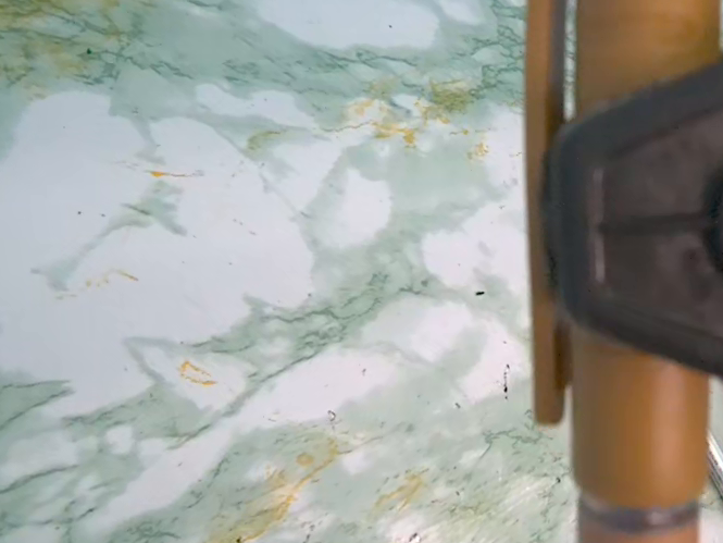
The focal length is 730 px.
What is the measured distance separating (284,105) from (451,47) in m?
0.10

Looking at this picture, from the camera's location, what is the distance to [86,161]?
0.996 ft

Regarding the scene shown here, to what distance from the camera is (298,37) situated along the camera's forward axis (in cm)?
35.2

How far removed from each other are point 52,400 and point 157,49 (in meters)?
0.13

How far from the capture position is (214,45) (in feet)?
1.11

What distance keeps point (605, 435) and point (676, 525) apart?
0.035 ft

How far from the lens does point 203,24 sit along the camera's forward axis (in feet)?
1.11

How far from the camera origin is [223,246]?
30.4cm

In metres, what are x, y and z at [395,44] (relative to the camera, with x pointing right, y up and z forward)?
(0.019, 0.102, 0.368)

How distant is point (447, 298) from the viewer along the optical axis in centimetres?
32.2

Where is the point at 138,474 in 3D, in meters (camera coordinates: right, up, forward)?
(-0.063, -0.059, 0.267)

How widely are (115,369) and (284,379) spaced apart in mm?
51

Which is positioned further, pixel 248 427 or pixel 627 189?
pixel 248 427

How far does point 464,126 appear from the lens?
1.189ft

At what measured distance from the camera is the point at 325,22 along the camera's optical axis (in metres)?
0.36

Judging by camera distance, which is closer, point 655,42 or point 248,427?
point 655,42

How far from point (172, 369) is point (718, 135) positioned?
24.9 centimetres

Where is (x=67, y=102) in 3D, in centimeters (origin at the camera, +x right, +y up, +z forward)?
(-9.4, 5.5, 31.0)

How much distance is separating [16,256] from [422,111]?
0.539 feet

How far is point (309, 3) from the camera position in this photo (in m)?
0.36
